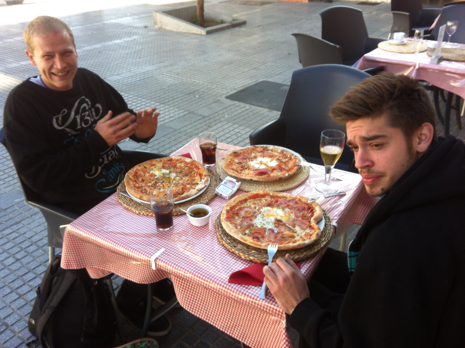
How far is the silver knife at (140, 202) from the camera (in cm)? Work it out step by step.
Edge pixels: (118, 191), (151, 207)
Physical span parallel to the image plane ≈ 22.1 cm
Span in pixels = √((151 - 118)² + (207 - 191)²) = 37 px
Focal length ≈ 370 px
Distance from the camera = focal length · physical span / span in pixels = 370 · 22.1 / 37 = 221.0 cm
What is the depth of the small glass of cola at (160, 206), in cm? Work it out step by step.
Edge pixels: (160, 187), (165, 230)
Physical span parallel to the image plane ≈ 22.5 cm
Span in pixels = √((165 - 160)² + (230 - 187)²) = 43 px
Distance from the camera = focal length · physical span / span in pixels = 370 · 22.5 / 43 = 193.6 cm
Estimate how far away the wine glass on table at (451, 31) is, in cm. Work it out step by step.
Edge pixels: (452, 20), (448, 43)
Physical span parallel to the image plane ≈ 29.5 cm
Span in pixels = √((452 - 448)² + (43 - 20)²) = 23 px
Distance from the camera = focal length · physical span / span in pixels = 370 · 29.5 / 23 = 474.6 cm
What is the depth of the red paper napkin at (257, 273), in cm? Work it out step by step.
Edge pixels: (228, 281), (300, 262)
Physical span parallel to the image plane ≈ 32.7 cm
Span in pixels = √((300 - 228)² + (281 - 262)²) = 74 px
Distance from the camera = focal length · physical span / span in pixels = 370 · 32.7 / 74 = 163.5 cm
